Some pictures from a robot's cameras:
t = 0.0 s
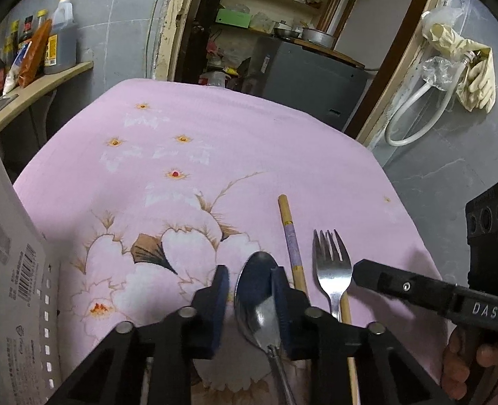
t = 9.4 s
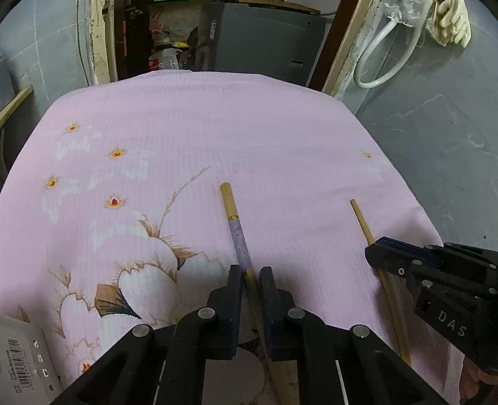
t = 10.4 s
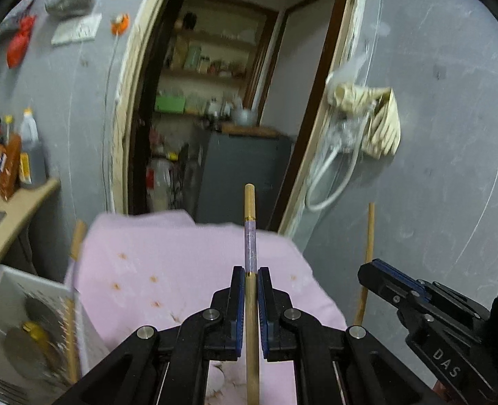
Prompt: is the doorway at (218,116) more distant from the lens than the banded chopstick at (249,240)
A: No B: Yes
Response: B

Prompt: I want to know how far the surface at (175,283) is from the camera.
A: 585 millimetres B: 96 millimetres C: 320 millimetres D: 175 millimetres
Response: C

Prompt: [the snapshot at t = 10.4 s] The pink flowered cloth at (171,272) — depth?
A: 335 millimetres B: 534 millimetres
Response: A

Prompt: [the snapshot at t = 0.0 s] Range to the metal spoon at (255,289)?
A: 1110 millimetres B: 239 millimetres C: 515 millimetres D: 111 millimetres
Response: D

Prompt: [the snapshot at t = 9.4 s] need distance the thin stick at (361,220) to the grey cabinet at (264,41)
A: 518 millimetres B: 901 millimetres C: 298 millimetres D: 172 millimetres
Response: B

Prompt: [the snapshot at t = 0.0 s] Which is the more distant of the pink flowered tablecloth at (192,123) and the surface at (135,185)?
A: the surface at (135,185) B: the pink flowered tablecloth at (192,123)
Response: B

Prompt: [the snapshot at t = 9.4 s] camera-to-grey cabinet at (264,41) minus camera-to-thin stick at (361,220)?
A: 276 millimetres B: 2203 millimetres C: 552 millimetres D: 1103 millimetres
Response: C

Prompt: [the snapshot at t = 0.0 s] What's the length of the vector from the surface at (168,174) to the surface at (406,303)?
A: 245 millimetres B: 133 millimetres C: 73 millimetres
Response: A

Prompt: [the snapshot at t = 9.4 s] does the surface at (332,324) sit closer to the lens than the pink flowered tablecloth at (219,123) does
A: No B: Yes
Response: B

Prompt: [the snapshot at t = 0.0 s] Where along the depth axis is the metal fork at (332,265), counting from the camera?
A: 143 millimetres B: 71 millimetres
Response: A

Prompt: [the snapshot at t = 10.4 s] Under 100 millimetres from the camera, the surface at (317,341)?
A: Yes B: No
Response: A

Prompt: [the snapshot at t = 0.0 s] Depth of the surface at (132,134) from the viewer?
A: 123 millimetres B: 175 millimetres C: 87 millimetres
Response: B

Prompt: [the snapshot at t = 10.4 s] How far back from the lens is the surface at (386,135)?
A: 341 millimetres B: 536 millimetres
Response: B

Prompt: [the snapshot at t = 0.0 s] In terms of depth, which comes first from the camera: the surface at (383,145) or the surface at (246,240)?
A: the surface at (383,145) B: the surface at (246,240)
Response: B

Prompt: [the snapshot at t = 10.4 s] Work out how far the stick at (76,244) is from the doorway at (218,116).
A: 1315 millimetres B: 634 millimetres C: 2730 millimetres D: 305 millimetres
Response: A

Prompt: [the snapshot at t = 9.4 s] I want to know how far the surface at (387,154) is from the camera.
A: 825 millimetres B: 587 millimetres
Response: B

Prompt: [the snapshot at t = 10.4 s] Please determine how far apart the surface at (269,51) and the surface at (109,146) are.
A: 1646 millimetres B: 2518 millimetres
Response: A

